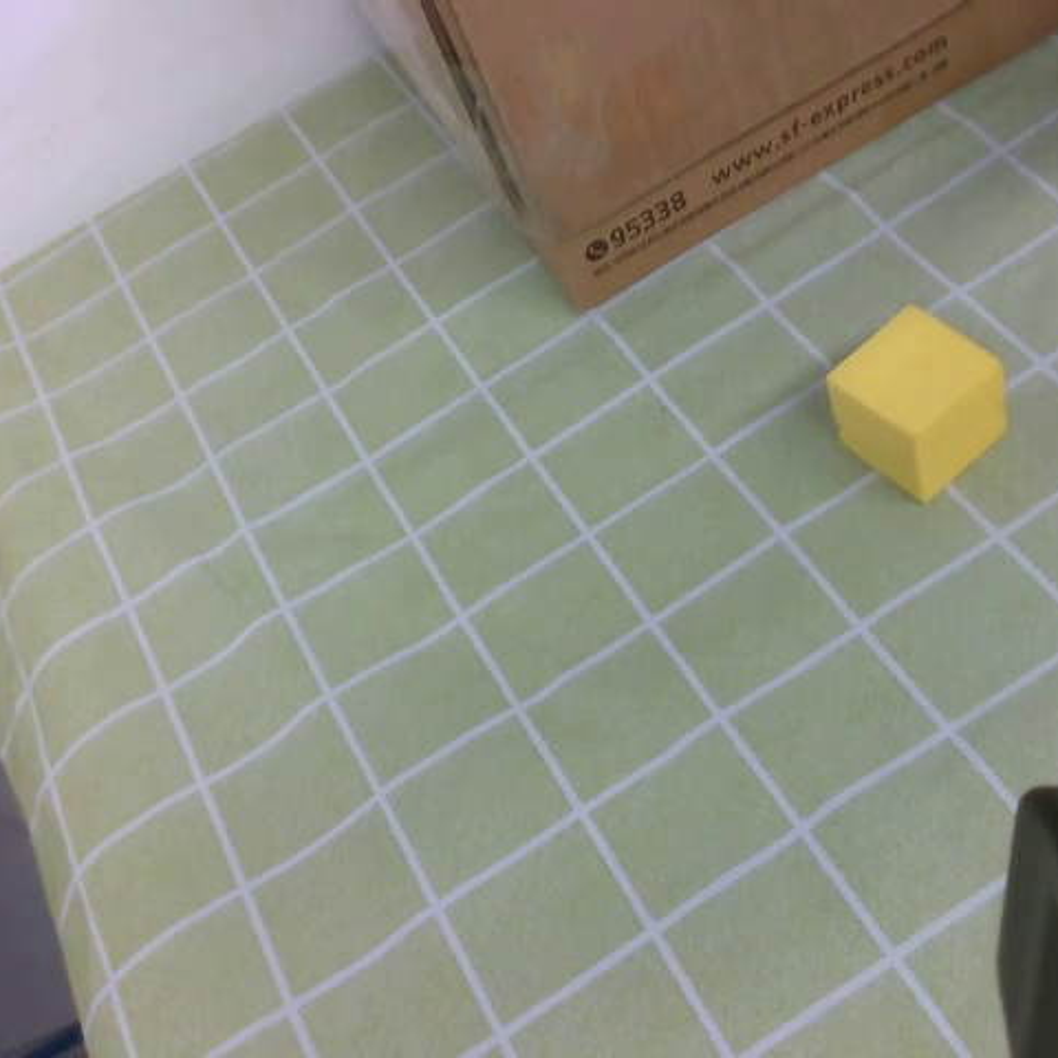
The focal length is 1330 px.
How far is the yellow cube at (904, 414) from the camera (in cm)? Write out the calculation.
True span: about 5.0 cm
Opposite edges: (858, 457), (980, 346)
Span in the image = sqrt((980 - 858)^2 + (457 - 346)^2) = 165 px
Depth = focal length * true span / span in the image = 1330 * 5.0 / 165 = 40.3 cm
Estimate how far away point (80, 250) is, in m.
0.582
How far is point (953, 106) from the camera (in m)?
0.485
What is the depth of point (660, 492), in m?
0.433
